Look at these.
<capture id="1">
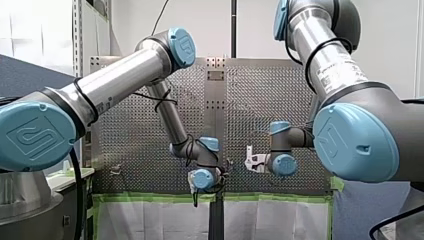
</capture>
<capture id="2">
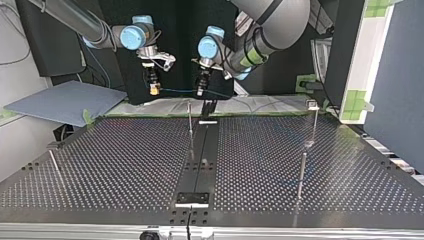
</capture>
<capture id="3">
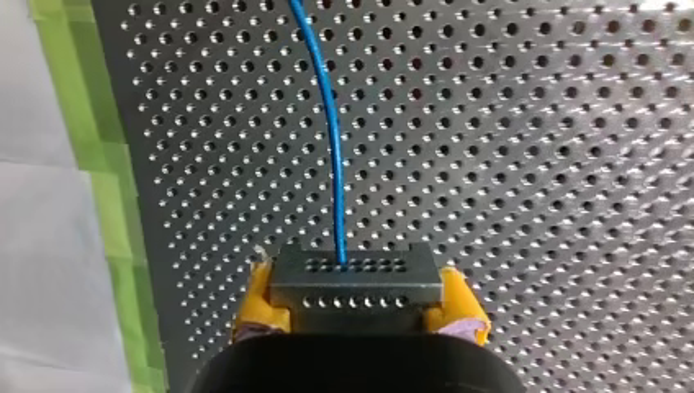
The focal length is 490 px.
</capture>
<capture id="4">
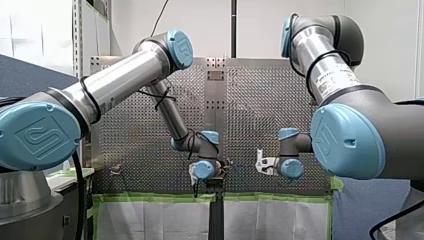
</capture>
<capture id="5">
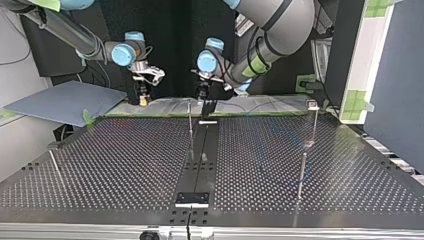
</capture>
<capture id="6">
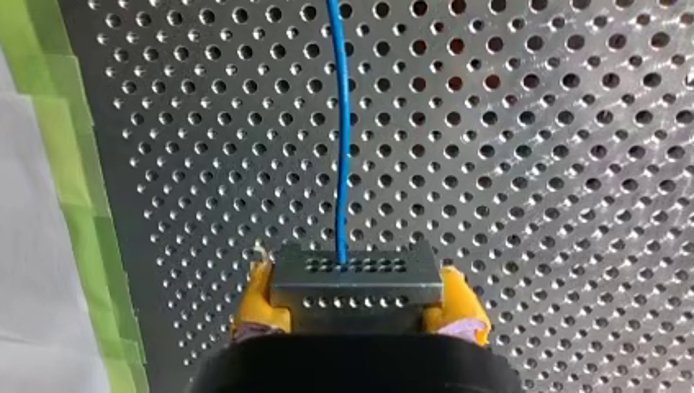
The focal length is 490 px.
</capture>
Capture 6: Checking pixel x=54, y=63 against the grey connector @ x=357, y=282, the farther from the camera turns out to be pixel x=54, y=63.
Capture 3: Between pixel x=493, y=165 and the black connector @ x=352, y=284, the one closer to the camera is the black connector @ x=352, y=284.
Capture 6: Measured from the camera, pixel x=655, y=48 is 0.251 m away.
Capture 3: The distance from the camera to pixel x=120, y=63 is 0.372 m.
